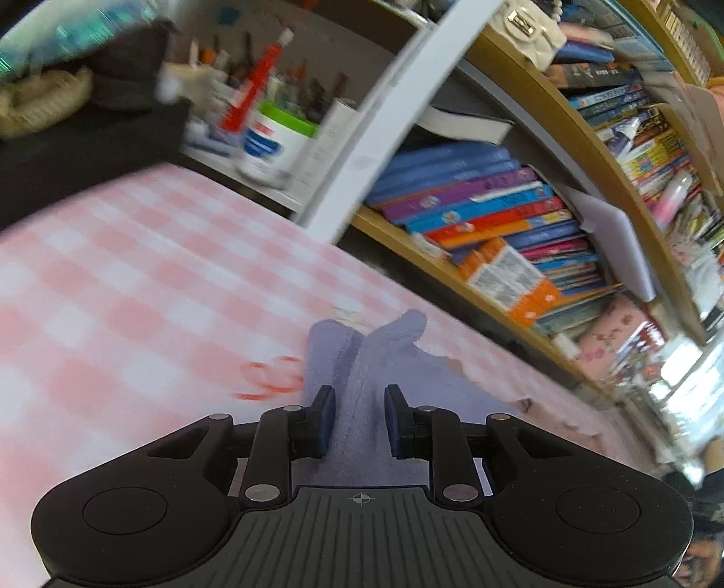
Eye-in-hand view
(1) Which is closer to the camera if you compare the surface at [257, 84] and the surface at [603, 97]?
Solution: The surface at [257, 84].
(2) depth of the surface at [439, 61]
Solution: Approximately 27.5 cm.
(3) what is distance of the surface at [560, 267] to the camera
Solution: Approximately 49.5 cm.
(4) In the actual world, the surface at [603, 97] is how far from the surface at [380, 47]?
Solution: Approximately 39.7 cm.
